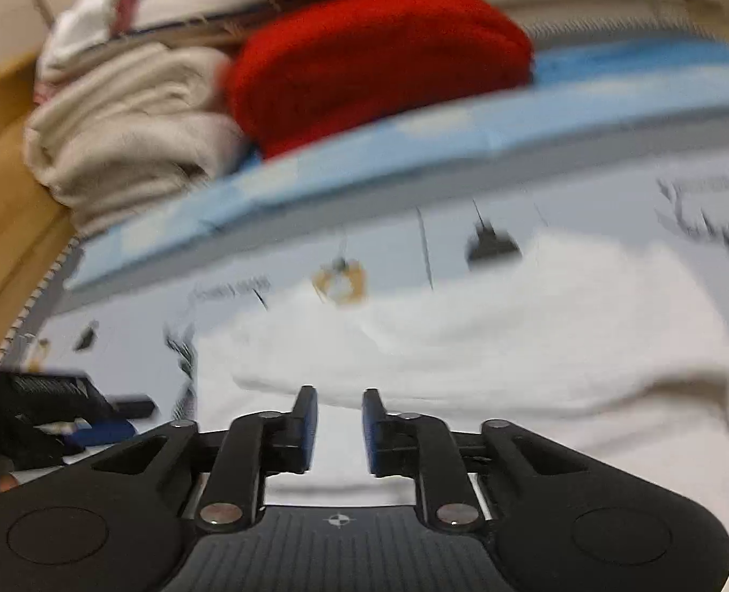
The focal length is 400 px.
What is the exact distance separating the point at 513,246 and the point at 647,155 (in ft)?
0.875

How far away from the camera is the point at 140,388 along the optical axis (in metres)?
0.416

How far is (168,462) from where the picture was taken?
0.223ft

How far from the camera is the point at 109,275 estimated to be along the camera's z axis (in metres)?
0.678

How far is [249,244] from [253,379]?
252 millimetres

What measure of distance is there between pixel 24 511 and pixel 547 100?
0.717 m

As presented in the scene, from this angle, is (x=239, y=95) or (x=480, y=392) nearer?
(x=480, y=392)

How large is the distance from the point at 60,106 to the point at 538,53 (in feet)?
3.715

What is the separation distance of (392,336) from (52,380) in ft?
0.896

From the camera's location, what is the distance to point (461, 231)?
427mm

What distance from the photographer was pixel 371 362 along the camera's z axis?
34.3 centimetres

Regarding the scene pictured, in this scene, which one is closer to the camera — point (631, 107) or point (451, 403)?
point (451, 403)

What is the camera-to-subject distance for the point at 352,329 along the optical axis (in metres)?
0.377

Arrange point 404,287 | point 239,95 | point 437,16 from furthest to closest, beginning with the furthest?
point 239,95, point 437,16, point 404,287

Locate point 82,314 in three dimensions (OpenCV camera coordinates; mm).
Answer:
(-516, 33, 606)

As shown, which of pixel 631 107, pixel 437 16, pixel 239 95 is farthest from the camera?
pixel 239 95

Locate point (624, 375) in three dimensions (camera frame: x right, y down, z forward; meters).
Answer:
(0.196, 0.058, 0.251)

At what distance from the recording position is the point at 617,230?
1.147 ft

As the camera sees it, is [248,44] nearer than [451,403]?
No

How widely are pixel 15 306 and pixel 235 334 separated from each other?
2.519ft

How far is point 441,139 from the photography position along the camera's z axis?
56.2 cm

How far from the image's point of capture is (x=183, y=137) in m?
0.675

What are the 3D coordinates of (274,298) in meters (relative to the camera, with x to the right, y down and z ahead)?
(-0.103, 0.002, 0.450)
